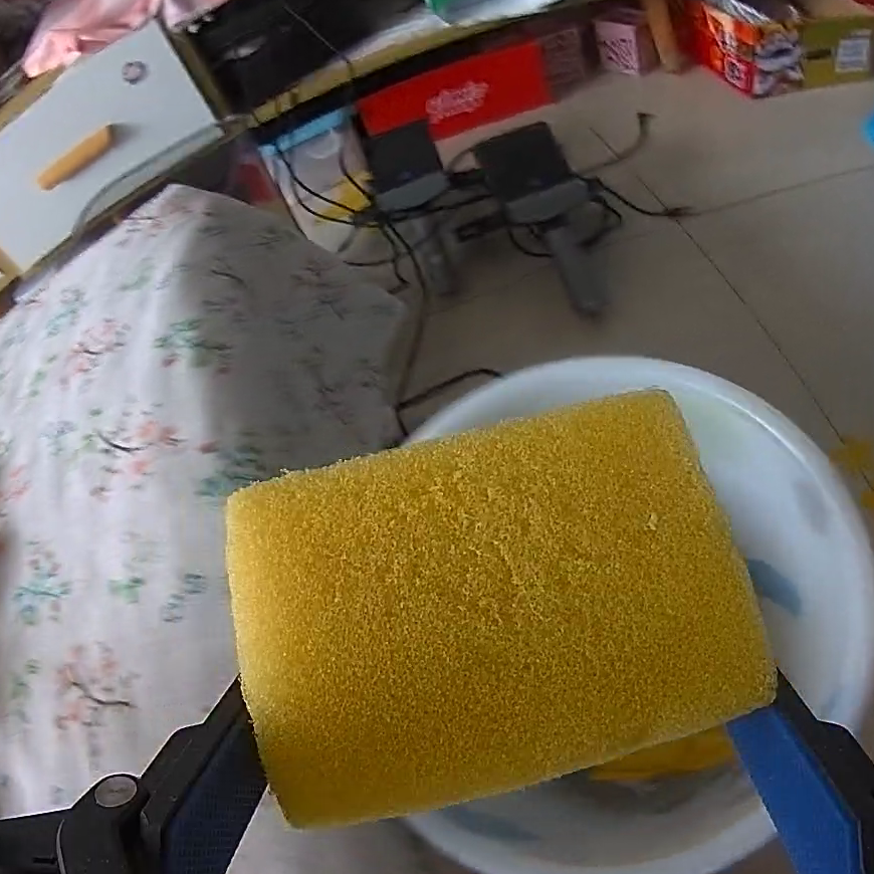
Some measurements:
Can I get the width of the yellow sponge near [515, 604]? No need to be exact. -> Approximately 6 centimetres
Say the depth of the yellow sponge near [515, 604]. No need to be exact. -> Approximately 9 centimetres
